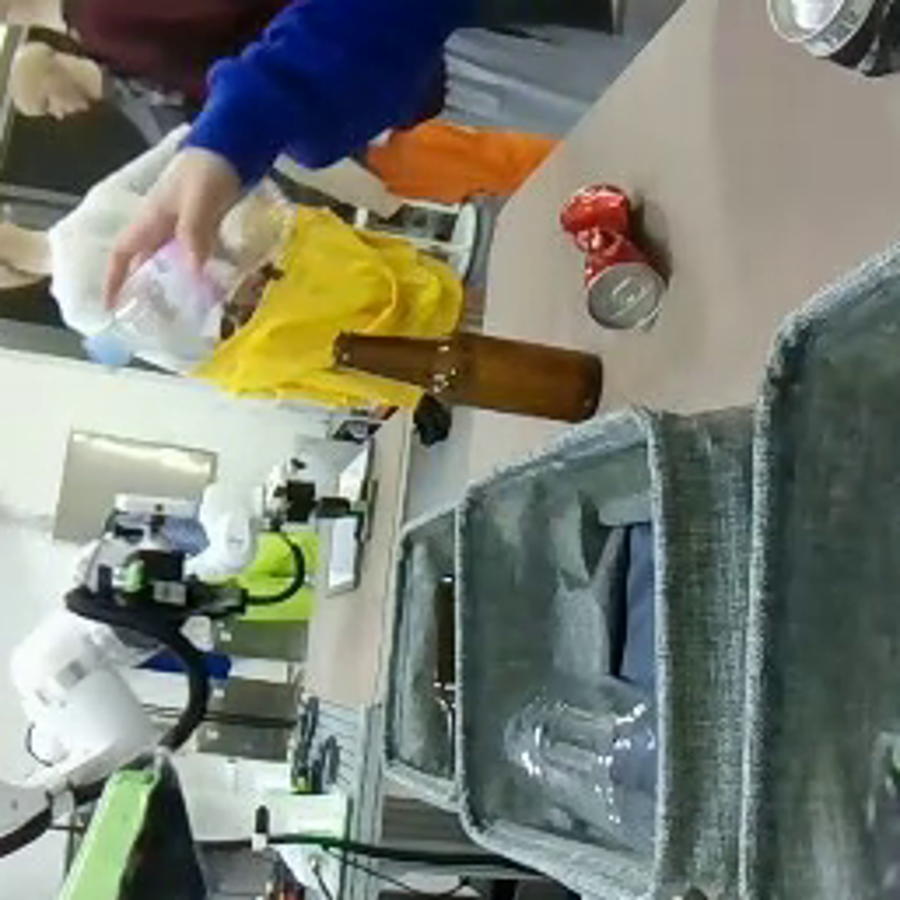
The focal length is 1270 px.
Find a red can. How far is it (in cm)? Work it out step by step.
Pixel: (600, 211)
Edges: (593, 188), (635, 326)
Span in the image = √((635 - 593)² + (326 - 188)²) = 144 px
Actual span ≈ 9.9 cm
Depth = focal length · actual span / span in the image = 1270 · 9.9 / 144 = 87.3 cm
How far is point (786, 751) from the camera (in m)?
0.431
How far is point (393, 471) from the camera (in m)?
2.547
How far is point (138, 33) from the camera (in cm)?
206.1
